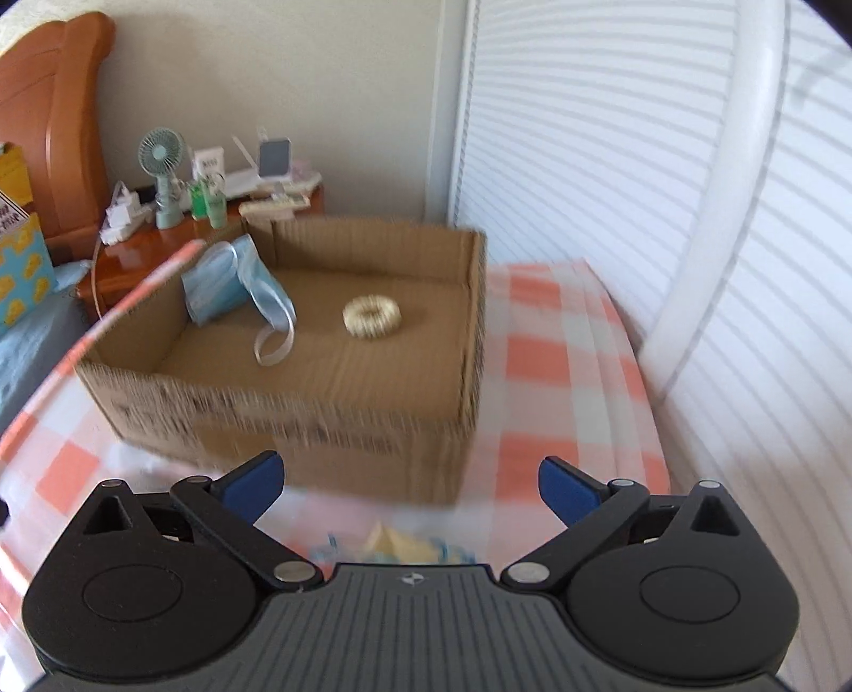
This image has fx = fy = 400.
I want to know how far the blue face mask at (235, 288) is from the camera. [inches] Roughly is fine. Roughly 13 in.
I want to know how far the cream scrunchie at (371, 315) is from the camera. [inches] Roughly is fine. Roughly 13 in.
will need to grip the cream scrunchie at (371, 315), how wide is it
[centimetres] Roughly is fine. Around 5 cm, I'd say.
